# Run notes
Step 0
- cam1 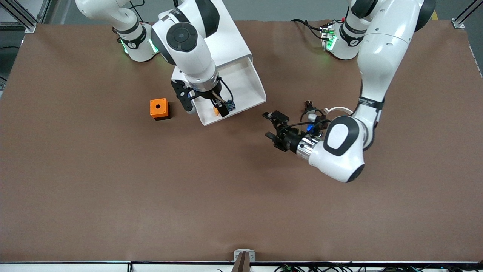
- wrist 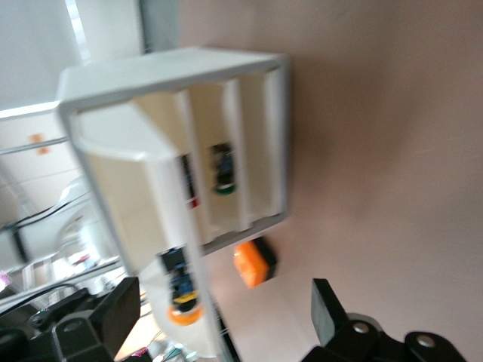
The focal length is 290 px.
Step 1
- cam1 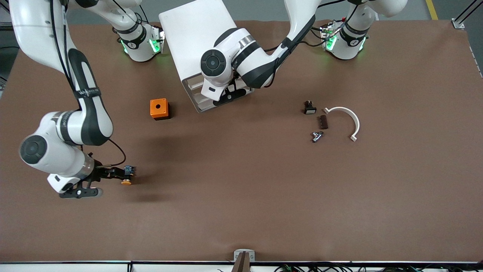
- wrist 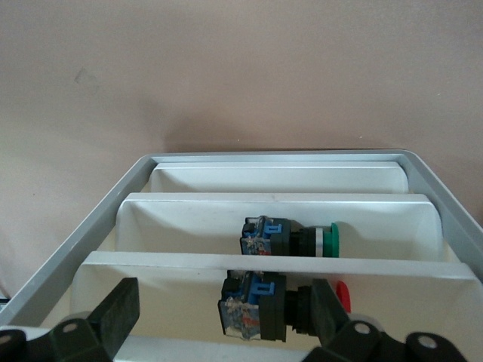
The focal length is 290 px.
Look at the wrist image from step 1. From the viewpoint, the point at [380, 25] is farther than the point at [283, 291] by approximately 0.064 meters.
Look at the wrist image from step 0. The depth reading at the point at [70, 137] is 0.312 meters.
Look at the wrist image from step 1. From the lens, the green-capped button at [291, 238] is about 0.231 meters away.
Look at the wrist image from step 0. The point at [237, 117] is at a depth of 0.402 meters.
